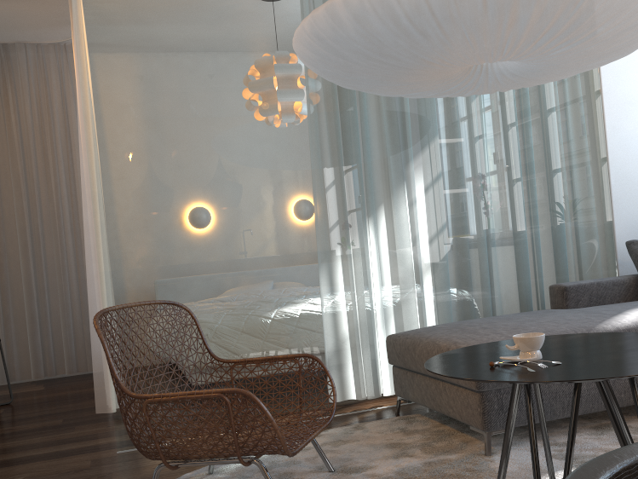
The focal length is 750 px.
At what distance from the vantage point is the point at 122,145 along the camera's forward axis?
11.9 feet

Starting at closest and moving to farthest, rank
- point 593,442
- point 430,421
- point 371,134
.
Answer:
point 593,442
point 430,421
point 371,134

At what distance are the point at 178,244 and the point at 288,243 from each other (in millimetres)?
539

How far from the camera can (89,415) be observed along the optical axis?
4.61 meters

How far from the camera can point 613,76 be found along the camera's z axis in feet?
14.4

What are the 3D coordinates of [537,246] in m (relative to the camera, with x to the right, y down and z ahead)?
(1.24, 0.04, 4.19)

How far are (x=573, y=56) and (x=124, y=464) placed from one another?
249 centimetres

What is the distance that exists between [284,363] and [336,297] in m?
0.94

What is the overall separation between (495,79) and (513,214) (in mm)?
1316

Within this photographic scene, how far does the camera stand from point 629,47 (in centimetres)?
274

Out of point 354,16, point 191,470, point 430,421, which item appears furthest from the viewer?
point 430,421

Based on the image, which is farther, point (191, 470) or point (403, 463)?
point (191, 470)

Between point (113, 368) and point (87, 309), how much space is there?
4122 millimetres

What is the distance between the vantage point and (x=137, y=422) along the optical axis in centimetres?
242

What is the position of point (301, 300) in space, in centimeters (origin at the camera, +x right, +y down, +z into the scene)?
(-9, 31, 381)

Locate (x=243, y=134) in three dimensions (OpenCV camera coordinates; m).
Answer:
(-0.37, -0.52, 3.77)

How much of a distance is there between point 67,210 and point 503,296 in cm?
386

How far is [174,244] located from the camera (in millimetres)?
3660

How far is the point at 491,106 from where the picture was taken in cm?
415

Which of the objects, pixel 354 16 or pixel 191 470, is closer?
pixel 354 16

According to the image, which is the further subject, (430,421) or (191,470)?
(430,421)

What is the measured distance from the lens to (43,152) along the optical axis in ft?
20.9

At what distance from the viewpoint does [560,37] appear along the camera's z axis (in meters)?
2.45
